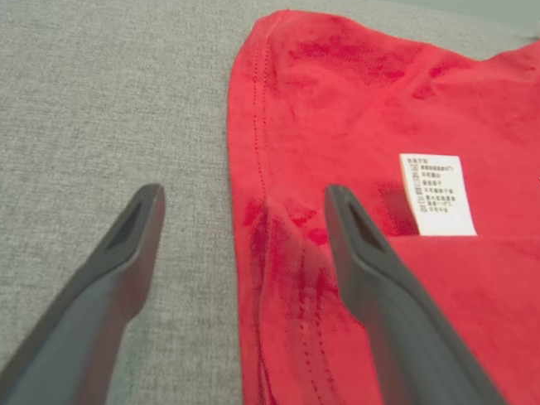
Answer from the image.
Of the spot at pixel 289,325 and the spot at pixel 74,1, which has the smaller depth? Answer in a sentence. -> Of the spot at pixel 289,325 and the spot at pixel 74,1, the lower depth value goes to the spot at pixel 289,325.
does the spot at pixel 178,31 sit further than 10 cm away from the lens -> yes
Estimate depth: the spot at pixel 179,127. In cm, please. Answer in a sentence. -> In this image, the depth of the spot at pixel 179,127 is roughly 16.9 cm.
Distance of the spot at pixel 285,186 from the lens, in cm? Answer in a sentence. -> The spot at pixel 285,186 has a depth from the camera of 15.4 cm.
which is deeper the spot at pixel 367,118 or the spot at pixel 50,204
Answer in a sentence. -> Checking the spot at pixel 367,118 against the spot at pixel 50,204, the farther from the camera turns out to be the spot at pixel 367,118.
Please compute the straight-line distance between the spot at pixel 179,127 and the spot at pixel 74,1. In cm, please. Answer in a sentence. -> The estimated distance from the spot at pixel 74,1 to the spot at pixel 179,127 is 12.7 cm.
